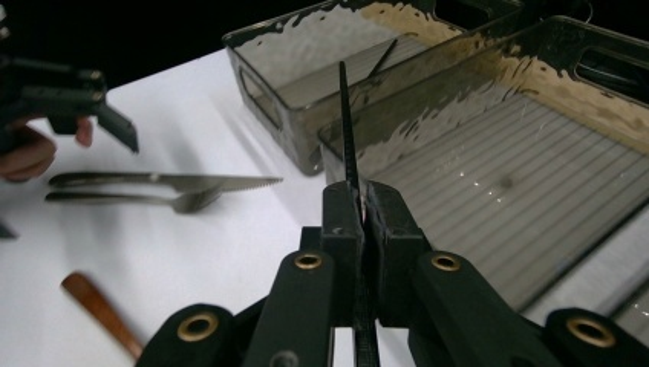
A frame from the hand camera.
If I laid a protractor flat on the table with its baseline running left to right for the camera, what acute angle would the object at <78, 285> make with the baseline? 34 deg
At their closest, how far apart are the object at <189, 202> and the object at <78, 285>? 70 mm
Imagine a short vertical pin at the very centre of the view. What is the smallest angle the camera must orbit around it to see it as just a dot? 41 deg
